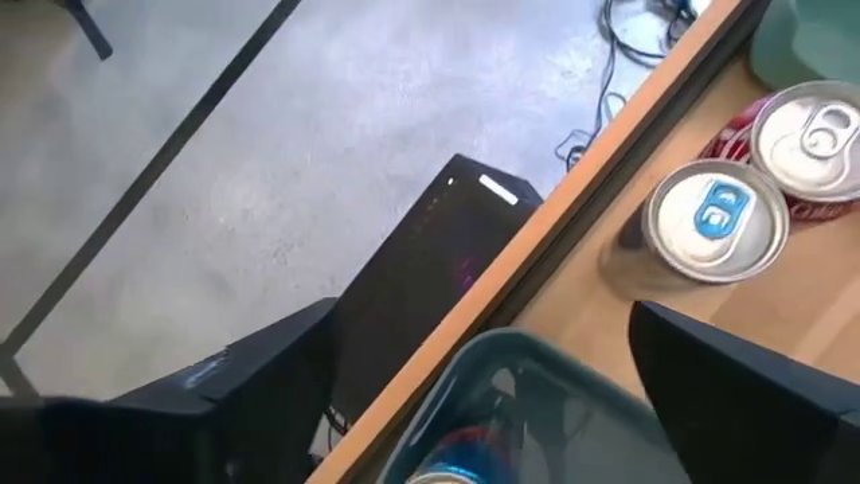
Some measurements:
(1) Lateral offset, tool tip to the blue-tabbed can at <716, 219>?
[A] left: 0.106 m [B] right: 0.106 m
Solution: [B] right: 0.106 m
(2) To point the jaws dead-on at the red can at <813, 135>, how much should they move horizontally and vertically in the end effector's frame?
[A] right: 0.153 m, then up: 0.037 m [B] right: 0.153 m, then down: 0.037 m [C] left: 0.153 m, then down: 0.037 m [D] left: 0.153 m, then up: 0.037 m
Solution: [A] right: 0.153 m, then up: 0.037 m
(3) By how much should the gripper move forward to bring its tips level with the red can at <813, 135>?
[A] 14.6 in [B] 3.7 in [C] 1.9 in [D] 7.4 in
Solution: [B] 3.7 in
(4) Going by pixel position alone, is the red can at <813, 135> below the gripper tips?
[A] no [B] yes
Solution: [A] no
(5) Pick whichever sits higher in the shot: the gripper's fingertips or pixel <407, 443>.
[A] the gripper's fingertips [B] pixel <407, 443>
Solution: [A] the gripper's fingertips
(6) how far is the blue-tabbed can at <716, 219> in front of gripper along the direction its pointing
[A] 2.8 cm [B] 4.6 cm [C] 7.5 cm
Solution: [C] 7.5 cm
